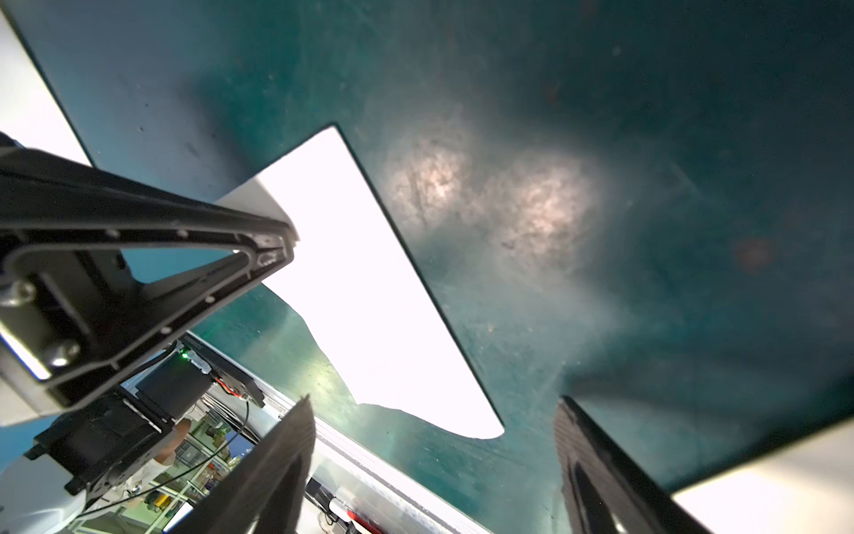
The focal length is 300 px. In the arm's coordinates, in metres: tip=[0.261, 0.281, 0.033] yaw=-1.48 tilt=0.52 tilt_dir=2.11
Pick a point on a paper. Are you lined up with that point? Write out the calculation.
Paper: at (351, 284)
Where the gripper would land: (462, 350)
Error right in the image ≈ -0.050 m
Error up in the image ≈ 0.011 m
Image right, in the arm's axes = (cos(yaw), sin(yaw)) = (cos(-1.48), sin(-1.48)) = (0.091, -0.996)
Image up, in the arm's axes = (-sin(yaw), cos(yaw)) = (0.996, 0.091)
Move = error right * image right + error up * image up = -0.050 * (0.091, -0.996) + 0.011 * (0.996, 0.091) = (0.006, 0.051) m
Target = tip + move = (0.261, 0.281) + (0.006, 0.051) = (0.267, 0.332) m
Length of the move = sqrt(0.006^2 + 0.051^2) = 0.051 m
Lined up (within 0.02 m)? 0.051 >= 0.02, so no
